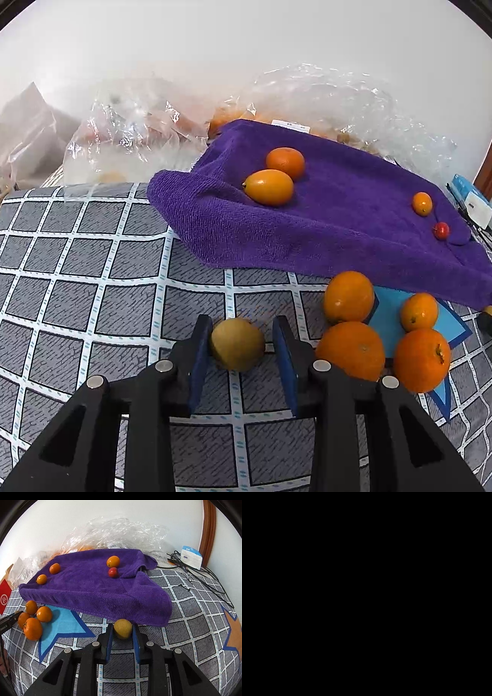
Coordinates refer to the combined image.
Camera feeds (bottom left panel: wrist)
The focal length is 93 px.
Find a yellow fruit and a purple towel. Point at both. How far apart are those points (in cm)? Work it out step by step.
Yellow fruit: pixel (123, 628), depth ≈ 10.4 cm
Purple towel: pixel (93, 593), depth ≈ 12.1 cm
Gap in the image plane ≈ 5.7 cm
Depth gap = 12.1 - 10.4 = 1.7 cm
Straight-line distance = √(gap in the image plane² + depth gap²) = √(5.7² + 1.7²) = 5.9 cm
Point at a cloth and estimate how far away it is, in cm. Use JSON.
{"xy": [63, 620], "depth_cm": 13.5}
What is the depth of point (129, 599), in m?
0.113
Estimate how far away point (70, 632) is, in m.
0.122
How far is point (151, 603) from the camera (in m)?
0.112
